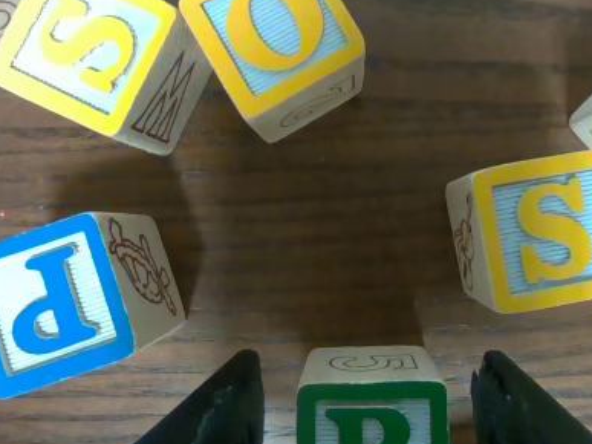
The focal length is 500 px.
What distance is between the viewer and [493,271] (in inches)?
3.75

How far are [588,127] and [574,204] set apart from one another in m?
0.03

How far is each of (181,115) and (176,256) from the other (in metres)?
0.04

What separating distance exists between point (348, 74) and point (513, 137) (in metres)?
0.05

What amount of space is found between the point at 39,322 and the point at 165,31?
63 millimetres

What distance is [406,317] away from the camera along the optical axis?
4.97 inches

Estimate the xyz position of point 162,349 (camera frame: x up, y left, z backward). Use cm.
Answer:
(-3.2, 3.3, -13.3)

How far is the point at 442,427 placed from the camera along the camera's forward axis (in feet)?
0.31

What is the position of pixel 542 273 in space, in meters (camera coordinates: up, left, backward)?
(-0.010, -0.049, -0.094)

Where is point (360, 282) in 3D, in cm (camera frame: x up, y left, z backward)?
(-1.6, -1.7, -12.8)

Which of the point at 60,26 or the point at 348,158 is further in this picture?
the point at 348,158

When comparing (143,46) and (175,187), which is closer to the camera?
(143,46)

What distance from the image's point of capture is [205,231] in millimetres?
132

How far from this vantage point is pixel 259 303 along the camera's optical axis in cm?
13.1

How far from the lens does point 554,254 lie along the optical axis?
9.4cm

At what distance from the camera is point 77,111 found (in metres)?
0.10

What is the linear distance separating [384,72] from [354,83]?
1.6cm

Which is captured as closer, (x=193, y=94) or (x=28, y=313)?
(x=28, y=313)

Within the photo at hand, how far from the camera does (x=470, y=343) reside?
12.4 centimetres

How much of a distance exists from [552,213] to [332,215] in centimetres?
5.5

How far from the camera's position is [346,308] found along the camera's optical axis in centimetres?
12.8
